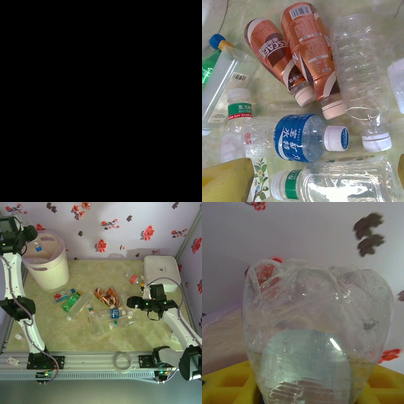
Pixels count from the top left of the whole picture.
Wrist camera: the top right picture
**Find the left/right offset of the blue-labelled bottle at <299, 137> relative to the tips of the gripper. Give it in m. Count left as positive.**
+0.028

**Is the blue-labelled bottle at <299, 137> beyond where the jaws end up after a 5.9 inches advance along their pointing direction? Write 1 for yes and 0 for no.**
0

